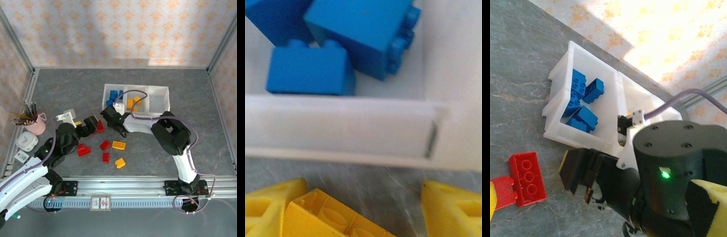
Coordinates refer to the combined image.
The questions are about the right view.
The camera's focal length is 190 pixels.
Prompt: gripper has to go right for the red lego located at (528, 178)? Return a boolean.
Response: false

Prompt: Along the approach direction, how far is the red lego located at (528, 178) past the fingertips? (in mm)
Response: Estimated 121mm.

